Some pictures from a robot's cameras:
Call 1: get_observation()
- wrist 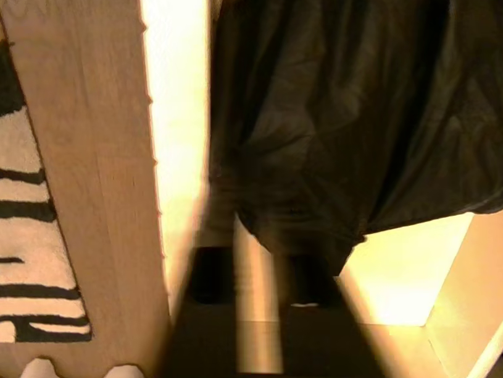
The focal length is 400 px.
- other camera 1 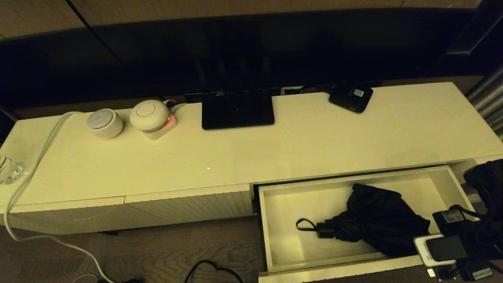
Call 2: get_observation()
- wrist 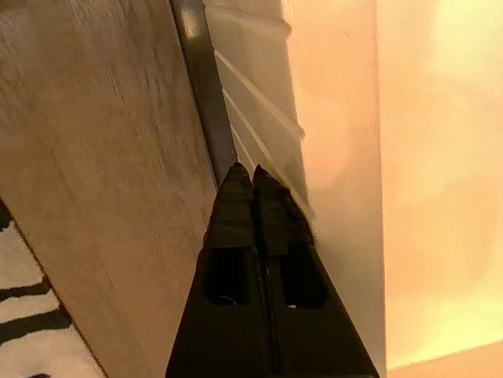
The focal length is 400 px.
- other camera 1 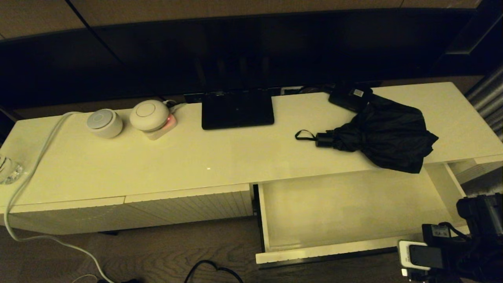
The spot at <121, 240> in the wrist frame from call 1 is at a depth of 0.65 m.
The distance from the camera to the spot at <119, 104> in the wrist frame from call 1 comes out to 0.53 m.
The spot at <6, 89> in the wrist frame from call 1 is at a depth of 0.50 m.
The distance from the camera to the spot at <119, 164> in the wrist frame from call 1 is 0.58 m.
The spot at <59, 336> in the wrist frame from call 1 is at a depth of 0.75 m.
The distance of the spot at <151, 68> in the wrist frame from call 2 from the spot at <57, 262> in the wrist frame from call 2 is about 0.30 m.
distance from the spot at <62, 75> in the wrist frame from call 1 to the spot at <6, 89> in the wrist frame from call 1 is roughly 0.08 m
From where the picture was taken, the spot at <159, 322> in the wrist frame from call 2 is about 0.62 m away.
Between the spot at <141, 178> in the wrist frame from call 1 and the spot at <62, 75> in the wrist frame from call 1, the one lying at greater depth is the spot at <141, 178> in the wrist frame from call 1.
